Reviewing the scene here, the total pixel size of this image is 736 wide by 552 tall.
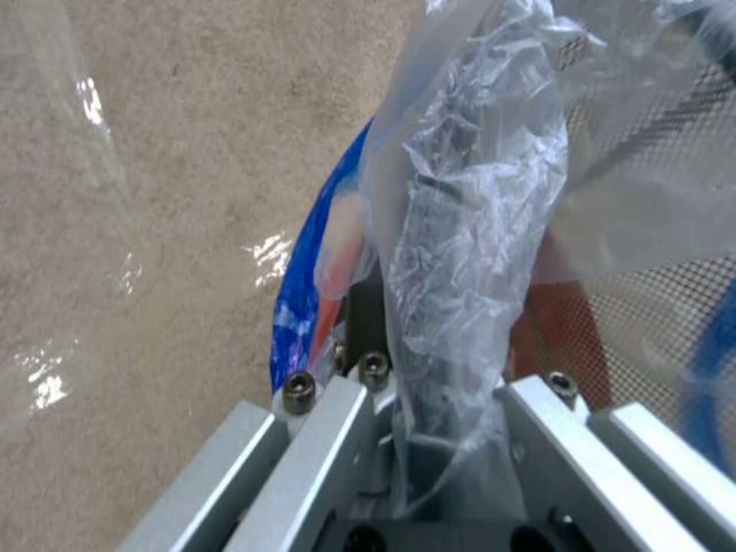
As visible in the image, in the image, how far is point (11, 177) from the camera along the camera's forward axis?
0.36m

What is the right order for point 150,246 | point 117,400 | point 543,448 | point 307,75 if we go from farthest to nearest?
point 307,75
point 150,246
point 117,400
point 543,448

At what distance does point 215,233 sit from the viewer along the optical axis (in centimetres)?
41.7

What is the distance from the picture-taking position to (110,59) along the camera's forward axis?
1.400ft

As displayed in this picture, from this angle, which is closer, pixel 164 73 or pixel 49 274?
pixel 49 274

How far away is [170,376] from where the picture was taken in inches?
14.34

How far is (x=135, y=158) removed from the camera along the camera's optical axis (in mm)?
408

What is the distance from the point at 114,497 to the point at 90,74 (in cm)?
33.8

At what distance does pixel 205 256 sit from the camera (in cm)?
40.6

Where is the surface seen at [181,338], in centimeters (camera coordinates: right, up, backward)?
(-18.9, -4.9, -37.6)

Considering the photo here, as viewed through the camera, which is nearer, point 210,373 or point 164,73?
point 210,373

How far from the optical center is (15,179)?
0.36 meters

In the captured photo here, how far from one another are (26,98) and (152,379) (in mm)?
260

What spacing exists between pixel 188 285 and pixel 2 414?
0.16 meters

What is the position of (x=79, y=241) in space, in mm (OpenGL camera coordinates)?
(-286, 24, -366)

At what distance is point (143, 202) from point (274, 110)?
18.1cm

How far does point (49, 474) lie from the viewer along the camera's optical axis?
0.31 metres

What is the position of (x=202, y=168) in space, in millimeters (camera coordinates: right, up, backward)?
(-193, 92, -432)

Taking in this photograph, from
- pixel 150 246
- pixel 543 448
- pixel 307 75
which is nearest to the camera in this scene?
pixel 543 448

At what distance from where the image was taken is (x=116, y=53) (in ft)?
1.42

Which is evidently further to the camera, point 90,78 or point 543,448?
point 90,78

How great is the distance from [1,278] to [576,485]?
0.46m

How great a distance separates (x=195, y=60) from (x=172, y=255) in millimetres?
199
